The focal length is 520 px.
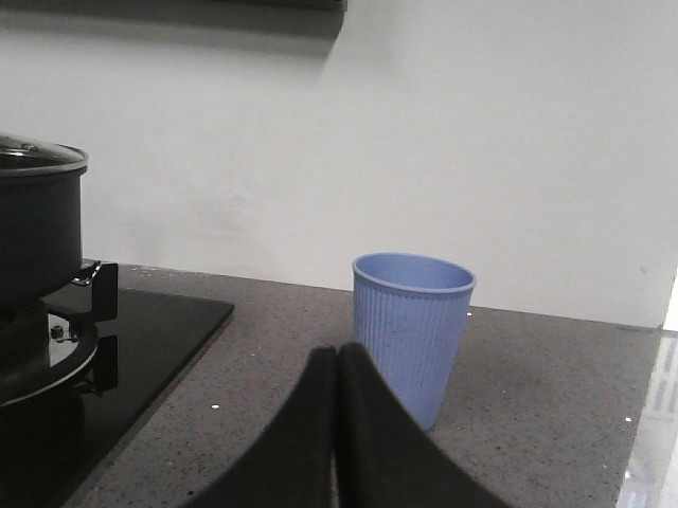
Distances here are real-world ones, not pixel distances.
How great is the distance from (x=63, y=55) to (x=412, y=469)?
66.5 cm

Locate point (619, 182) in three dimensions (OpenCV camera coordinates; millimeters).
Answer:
(295, -65, 558)

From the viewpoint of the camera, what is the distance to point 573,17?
20.63 inches

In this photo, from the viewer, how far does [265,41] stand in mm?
569

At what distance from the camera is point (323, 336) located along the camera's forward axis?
0.484 metres

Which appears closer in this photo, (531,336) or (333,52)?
(531,336)

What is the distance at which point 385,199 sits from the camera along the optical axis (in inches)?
23.18

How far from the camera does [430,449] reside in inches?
2.89

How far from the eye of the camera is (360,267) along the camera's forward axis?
35.3 cm

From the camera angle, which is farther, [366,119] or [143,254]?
[143,254]

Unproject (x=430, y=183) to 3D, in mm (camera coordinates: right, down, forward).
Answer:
(98, -67, 581)

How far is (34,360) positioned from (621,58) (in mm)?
585

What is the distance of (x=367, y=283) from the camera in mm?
319

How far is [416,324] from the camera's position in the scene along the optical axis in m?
0.310

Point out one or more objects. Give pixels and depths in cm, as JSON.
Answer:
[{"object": "light blue ribbed cup", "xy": [412, 332], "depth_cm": 31.3}, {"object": "lidded pot", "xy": [37, 217], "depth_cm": 32.6}]

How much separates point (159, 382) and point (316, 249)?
27.5cm

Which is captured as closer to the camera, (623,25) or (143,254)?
(623,25)

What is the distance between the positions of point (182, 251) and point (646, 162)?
526mm
